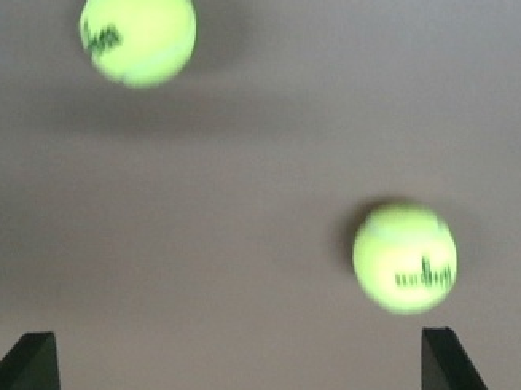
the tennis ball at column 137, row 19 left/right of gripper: left
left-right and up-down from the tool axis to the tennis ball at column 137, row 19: left by 6.6 cm / up by 9.2 cm
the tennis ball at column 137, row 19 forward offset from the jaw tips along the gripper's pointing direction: 18.7 cm
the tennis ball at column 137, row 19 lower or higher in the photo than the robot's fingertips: higher
